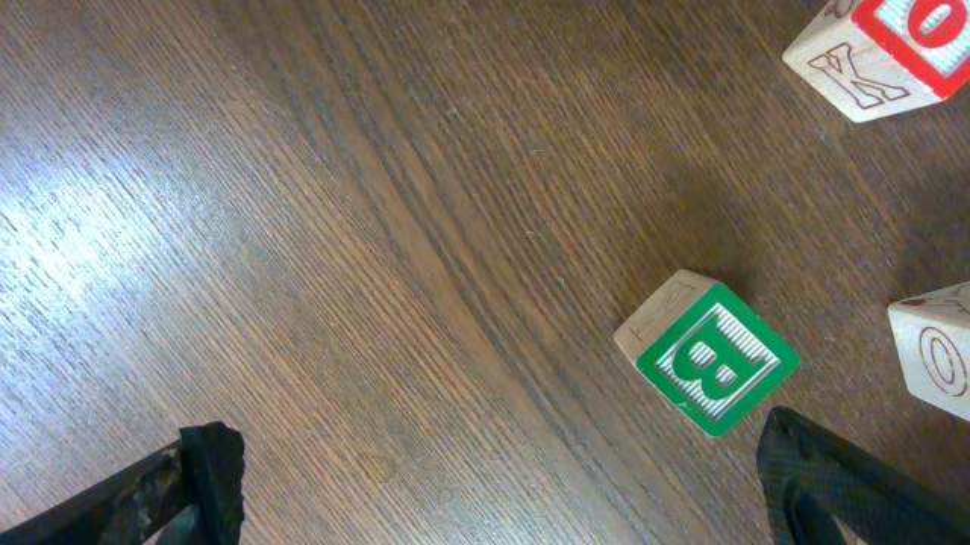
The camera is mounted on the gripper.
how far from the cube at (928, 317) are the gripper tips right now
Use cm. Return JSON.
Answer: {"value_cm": 12.9}
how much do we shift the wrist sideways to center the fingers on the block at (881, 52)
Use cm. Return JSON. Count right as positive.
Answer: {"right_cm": 9.4}
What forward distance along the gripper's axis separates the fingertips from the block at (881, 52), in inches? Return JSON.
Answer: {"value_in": 2.2}
